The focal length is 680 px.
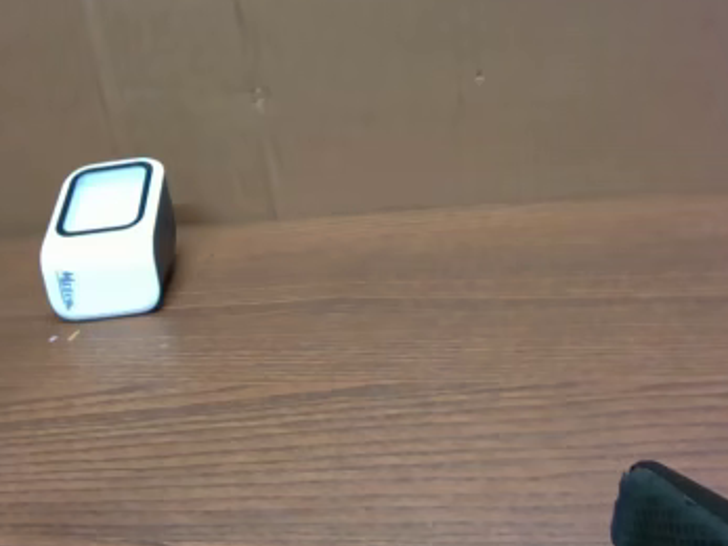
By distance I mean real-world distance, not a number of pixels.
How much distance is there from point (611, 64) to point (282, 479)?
417 millimetres

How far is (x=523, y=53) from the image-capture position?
56.0 cm

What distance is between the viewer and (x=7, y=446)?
15.46 inches

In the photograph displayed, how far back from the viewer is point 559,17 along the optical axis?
54.5 centimetres

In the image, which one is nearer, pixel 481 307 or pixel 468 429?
pixel 468 429

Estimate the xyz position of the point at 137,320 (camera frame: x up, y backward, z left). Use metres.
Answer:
(-0.036, -0.509, 0.174)

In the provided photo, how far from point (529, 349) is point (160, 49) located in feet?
1.337

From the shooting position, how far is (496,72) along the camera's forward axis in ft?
1.868

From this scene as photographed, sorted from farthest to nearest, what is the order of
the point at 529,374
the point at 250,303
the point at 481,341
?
the point at 250,303, the point at 481,341, the point at 529,374

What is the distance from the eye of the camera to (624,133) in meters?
0.583

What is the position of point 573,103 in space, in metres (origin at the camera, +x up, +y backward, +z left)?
(0.140, -0.575, -0.171)

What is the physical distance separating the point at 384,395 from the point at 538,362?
0.309 feet

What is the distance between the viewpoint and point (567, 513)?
1.052 ft

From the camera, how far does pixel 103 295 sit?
50.1cm

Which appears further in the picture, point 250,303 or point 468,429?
point 250,303

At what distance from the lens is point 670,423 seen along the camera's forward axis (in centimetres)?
36.5

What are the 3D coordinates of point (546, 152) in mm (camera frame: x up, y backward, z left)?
(104, -598, -155)

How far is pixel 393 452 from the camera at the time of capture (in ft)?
1.189

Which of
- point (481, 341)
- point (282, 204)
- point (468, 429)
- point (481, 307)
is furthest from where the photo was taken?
point (282, 204)

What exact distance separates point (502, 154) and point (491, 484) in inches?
13.34

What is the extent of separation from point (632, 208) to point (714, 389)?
0.238m

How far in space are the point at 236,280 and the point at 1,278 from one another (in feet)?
0.781

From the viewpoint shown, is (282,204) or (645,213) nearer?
(645,213)
